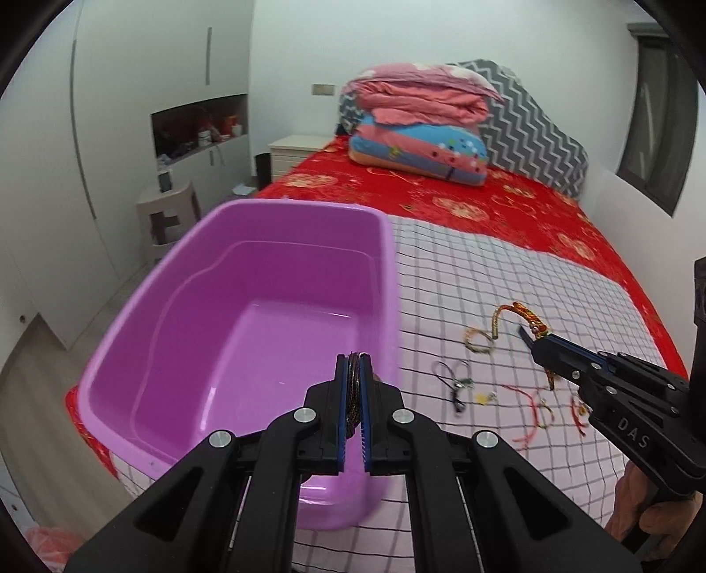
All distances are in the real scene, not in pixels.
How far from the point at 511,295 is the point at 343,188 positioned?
2.147 ft

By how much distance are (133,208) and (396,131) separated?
142.2 cm

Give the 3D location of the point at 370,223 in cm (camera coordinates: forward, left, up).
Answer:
(35.3, -2.3, 9.5)

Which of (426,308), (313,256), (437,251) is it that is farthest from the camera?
(437,251)

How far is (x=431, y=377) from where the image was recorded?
387 mm

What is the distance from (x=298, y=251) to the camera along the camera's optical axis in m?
0.401

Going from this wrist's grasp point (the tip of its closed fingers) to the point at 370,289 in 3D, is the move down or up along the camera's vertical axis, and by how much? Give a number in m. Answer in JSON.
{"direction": "up", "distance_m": 0.041}

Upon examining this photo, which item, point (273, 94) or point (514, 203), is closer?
point (514, 203)

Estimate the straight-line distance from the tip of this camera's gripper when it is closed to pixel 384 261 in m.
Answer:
0.161

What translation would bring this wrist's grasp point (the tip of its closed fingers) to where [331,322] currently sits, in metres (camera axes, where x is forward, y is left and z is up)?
(0.316, 0.036, -0.012)

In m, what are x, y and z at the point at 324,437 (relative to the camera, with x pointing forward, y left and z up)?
(0.072, 0.009, -0.043)

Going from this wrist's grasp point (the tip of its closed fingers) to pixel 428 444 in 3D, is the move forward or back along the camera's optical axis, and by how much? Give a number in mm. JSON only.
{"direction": "back", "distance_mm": 65}

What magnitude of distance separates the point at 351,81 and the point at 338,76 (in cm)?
87.5

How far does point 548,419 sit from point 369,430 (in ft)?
1.445

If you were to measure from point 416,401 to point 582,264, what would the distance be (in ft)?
2.930

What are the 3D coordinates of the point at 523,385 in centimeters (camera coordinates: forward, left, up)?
(38.2, -29.5, -15.7)

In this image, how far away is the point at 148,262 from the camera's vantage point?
1111 mm

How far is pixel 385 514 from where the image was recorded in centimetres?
23.7

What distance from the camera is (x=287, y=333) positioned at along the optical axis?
423 mm

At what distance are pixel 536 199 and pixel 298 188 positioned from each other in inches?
50.95

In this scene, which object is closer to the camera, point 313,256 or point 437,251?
point 313,256

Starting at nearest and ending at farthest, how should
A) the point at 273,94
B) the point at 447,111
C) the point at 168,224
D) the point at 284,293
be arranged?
the point at 284,293
the point at 447,111
the point at 168,224
the point at 273,94

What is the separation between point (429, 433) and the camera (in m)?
0.070

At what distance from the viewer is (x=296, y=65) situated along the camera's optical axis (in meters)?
1.484

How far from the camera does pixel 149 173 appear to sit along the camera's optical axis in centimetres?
111.1

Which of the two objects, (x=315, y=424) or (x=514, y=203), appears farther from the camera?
(x=514, y=203)

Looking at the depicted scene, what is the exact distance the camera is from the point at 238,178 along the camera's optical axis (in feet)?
6.671
